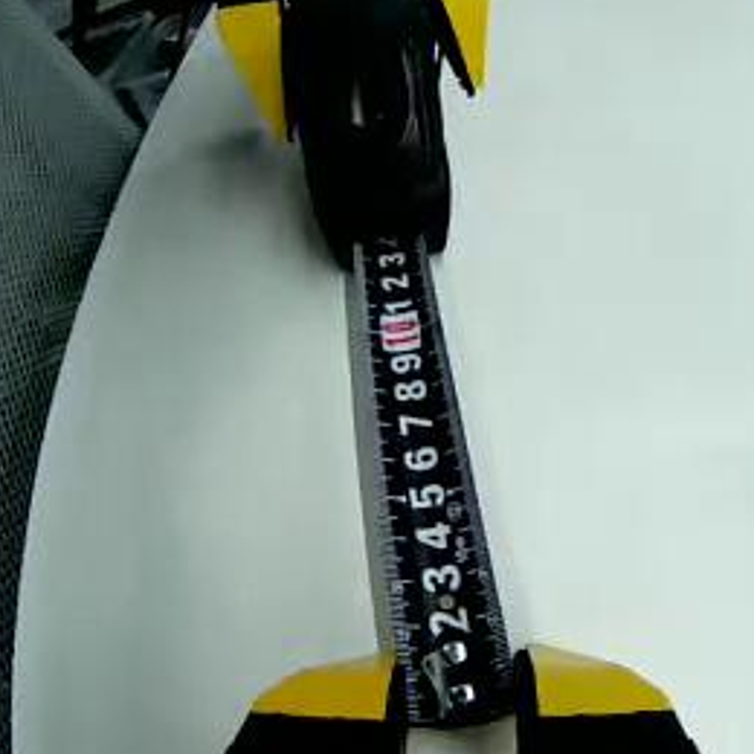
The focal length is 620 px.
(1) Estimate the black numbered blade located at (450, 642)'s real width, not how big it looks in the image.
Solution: 2.4 cm
